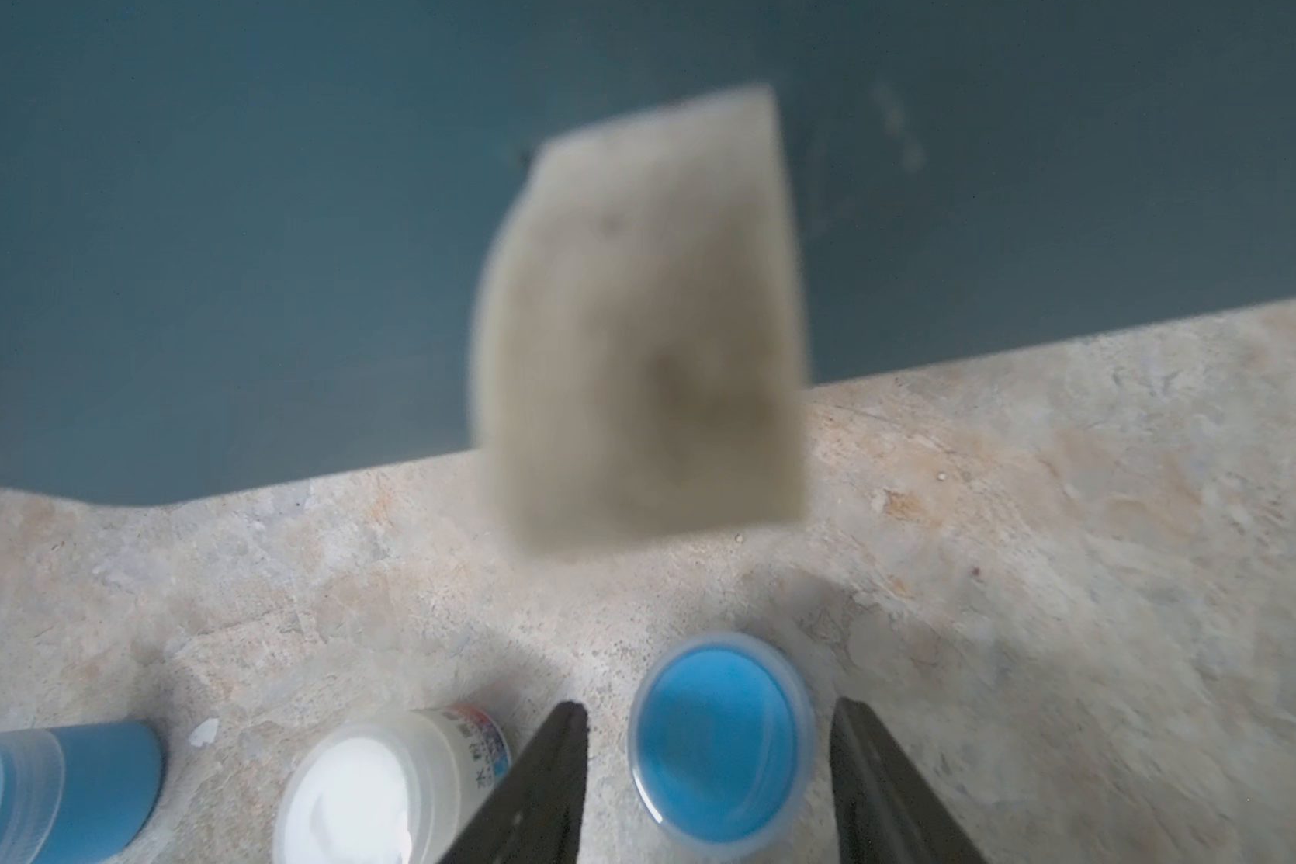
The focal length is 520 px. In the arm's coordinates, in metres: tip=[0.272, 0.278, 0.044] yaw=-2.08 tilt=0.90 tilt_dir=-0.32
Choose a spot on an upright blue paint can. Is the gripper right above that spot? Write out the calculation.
Upright blue paint can: at (721, 747)
Where the gripper would land: (716, 715)
Offset right in the picture ~ 0.002 m
Offset up in the picture ~ -0.004 m
Picture right, in the arm's axes = (cos(yaw), sin(yaw)) = (cos(-2.08), sin(-2.08)) = (-0.487, -0.873)
Picture up, in the arm's axes = (-sin(yaw), cos(yaw)) = (0.873, -0.487)
Move = offset right * picture right + offset up * picture up = 0.002 * (-0.487, -0.873) + (-0.004) * (0.873, -0.487) = (-0.004, 0.000) m
Goal = tip + move = (0.272, 0.278) + (-0.004, 0.000) = (0.268, 0.278) m
Distance to move = sqrt((-0.004)**2 + 0.000**2) = 0.004 m
Lined up (within 0.02 m)? 0.004 < 0.02, so yes
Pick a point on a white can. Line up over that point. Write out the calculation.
White can: at (365, 796)
Where the gripper would land: (716, 715)
Offset right in the picture ~ -0.068 m
Offset up in the picture ~ -0.015 m
Picture right, in the arm's axes = (cos(yaw), sin(yaw)) = (cos(-2.08), sin(-2.08)) = (-0.487, -0.873)
Picture up, in the arm's axes = (-sin(yaw), cos(yaw)) = (0.873, -0.487)
Move = offset right * picture right + offset up * picture up = -0.068 * (-0.487, -0.873) + (-0.015) * (0.873, -0.487) = (0.020, 0.067) m
Goal = tip + move = (0.272, 0.278) + (0.020, 0.067) = (0.292, 0.345) m
Distance to move = sqrt(0.020**2 + 0.067**2) = 0.070 m
Lined up already (within 0.02 m)? 0.070 >= 0.02, so no
